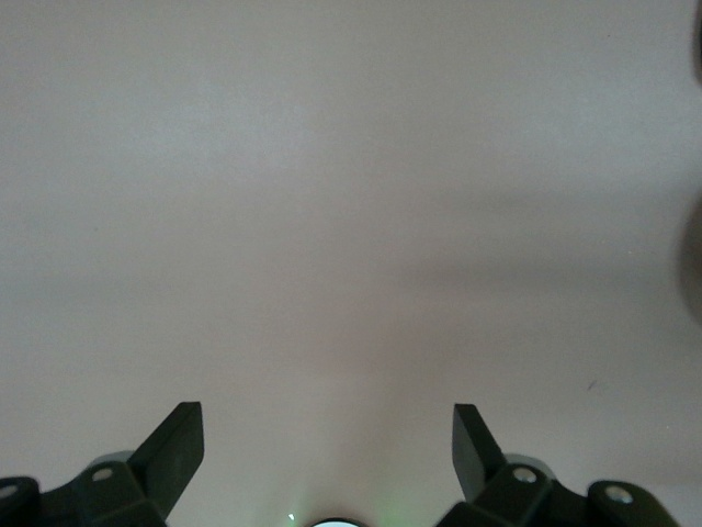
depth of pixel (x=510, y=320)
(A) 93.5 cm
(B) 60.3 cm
B
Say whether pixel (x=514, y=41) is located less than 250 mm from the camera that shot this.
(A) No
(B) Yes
A
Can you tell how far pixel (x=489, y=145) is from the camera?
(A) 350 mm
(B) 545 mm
B
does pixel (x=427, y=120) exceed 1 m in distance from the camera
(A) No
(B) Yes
A
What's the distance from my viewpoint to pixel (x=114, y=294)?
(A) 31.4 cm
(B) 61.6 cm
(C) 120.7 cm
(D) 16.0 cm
B
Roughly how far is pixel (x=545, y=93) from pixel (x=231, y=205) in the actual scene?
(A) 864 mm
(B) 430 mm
B
